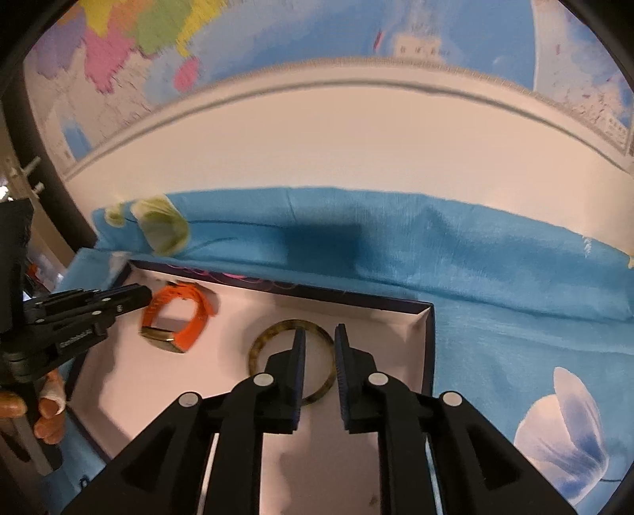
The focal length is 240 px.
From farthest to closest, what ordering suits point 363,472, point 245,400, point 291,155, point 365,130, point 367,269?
point 367,269, point 291,155, point 365,130, point 363,472, point 245,400

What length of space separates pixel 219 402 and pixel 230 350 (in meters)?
0.104

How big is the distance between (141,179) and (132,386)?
0.866ft

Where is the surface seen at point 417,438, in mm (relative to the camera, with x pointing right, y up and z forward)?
(26, -43, 49)

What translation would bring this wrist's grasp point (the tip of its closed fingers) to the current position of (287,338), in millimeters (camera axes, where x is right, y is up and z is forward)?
(-23, -10, 39)

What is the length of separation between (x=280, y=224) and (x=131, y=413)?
22.5 cm

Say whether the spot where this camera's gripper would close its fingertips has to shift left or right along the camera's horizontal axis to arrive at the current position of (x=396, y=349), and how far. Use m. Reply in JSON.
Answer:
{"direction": "right", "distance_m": 0.052}

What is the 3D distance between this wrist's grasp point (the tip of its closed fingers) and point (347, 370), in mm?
46

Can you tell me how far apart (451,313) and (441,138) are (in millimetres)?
132

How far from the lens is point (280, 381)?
0.080m

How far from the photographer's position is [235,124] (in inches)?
6.93

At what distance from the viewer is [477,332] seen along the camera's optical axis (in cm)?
14.8

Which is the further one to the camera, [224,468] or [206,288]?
[206,288]

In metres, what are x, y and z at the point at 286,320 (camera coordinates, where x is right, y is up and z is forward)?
(-0.023, -0.033, 0.171)

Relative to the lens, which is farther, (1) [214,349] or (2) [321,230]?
(2) [321,230]

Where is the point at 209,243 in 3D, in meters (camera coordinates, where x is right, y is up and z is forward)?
(-0.127, 0.036, 0.264)

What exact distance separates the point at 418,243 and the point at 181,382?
8.83 inches

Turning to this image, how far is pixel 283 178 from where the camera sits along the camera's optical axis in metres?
0.211

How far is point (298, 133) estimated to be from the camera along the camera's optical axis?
0.173 metres

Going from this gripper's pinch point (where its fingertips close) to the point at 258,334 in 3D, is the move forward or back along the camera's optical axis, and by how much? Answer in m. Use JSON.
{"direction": "forward", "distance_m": 0.043}

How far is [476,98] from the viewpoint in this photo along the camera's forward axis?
0.108m

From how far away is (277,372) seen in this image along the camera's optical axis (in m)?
0.085

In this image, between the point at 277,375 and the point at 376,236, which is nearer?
the point at 277,375

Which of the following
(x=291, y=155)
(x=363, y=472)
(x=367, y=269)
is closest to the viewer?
(x=363, y=472)

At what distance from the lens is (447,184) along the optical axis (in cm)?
17.0

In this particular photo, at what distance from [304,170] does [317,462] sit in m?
0.222

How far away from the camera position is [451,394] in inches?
2.58
